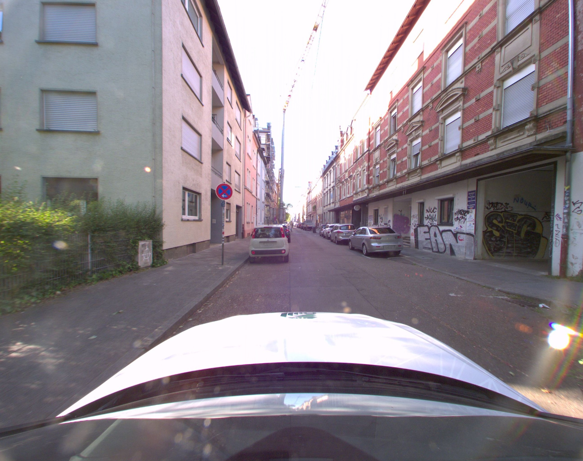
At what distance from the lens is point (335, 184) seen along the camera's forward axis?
36670 mm

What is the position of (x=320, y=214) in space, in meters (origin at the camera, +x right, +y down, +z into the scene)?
(6.02, -3.57, 52.20)

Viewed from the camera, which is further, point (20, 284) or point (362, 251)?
point (362, 251)

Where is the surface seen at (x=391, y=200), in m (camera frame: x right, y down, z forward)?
(7.22, -2.12, 16.36)

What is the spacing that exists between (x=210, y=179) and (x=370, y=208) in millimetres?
14612

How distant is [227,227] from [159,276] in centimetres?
989

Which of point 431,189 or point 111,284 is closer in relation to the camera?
point 111,284

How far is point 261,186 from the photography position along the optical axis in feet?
110

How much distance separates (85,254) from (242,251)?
6755 mm

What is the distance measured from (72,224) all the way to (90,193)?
3.81 metres

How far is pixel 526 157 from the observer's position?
637cm

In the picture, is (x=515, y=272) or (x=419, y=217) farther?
(x=419, y=217)

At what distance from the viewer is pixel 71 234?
14.3 feet

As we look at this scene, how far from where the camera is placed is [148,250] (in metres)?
6.58

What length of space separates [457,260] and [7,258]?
12.8 meters

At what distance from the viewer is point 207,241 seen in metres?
11.6

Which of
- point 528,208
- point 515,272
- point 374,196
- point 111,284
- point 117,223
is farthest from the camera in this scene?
point 374,196

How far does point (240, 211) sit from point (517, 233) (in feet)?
60.2

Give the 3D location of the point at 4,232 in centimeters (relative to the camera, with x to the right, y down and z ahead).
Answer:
(-443, 4, 332)

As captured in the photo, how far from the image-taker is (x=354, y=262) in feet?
28.6

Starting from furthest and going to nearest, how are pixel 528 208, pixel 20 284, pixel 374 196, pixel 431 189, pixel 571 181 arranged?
pixel 374 196
pixel 431 189
pixel 528 208
pixel 571 181
pixel 20 284

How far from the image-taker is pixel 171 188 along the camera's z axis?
7.84 meters

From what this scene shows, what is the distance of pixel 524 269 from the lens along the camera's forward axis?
7083 mm
